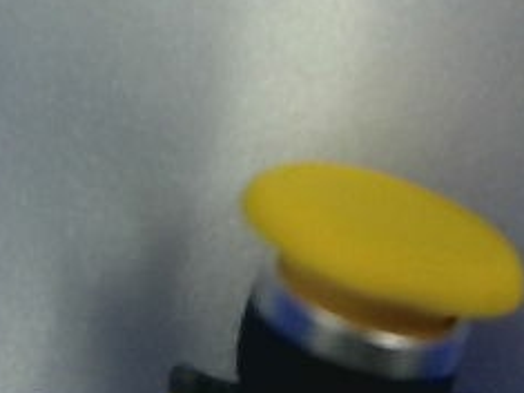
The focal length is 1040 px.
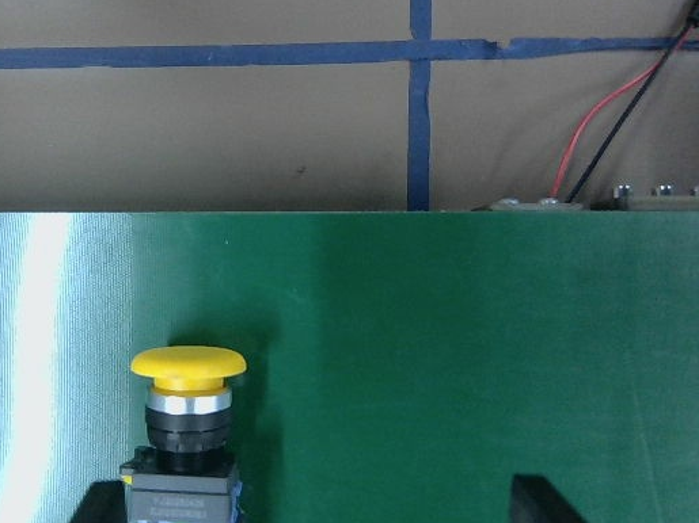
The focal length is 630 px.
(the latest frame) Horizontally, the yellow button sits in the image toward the left.
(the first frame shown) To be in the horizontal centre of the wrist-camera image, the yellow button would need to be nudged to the left.
